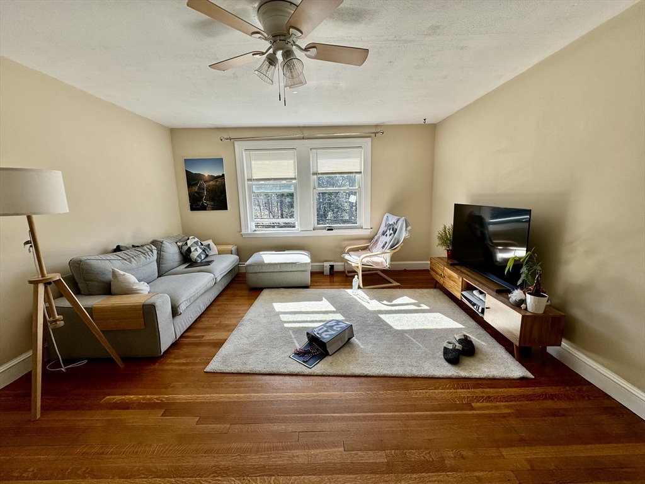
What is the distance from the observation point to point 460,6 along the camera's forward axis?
1.48m

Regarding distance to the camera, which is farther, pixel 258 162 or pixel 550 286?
pixel 258 162

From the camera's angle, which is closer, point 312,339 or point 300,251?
point 312,339

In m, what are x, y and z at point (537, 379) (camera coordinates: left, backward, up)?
(-1.56, -1.88, -1.00)

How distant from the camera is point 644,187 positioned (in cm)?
150

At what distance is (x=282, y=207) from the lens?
446 centimetres

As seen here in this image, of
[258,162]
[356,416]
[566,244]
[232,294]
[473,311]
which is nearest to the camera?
[356,416]

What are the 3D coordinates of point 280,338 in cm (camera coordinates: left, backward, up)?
(40, -246, -92)

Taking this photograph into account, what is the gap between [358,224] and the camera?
452cm

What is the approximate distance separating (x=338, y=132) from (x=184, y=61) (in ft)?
8.33

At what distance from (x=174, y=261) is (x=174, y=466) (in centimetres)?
258

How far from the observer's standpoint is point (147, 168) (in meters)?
3.57

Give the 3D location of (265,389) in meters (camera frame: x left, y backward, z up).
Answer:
(0.41, -1.85, -1.05)

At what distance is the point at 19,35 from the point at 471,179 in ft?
13.6

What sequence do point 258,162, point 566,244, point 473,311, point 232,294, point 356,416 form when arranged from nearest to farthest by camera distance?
point 356,416
point 566,244
point 473,311
point 232,294
point 258,162

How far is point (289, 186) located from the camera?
4375 mm

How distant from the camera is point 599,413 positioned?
1.58 meters

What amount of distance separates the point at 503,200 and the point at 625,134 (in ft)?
3.71

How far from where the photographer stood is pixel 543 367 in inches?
78.7

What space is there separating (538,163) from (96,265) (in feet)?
13.1

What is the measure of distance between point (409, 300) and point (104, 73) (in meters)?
3.78

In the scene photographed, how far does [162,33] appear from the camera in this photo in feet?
5.44

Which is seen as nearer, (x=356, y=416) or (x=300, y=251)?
(x=356, y=416)
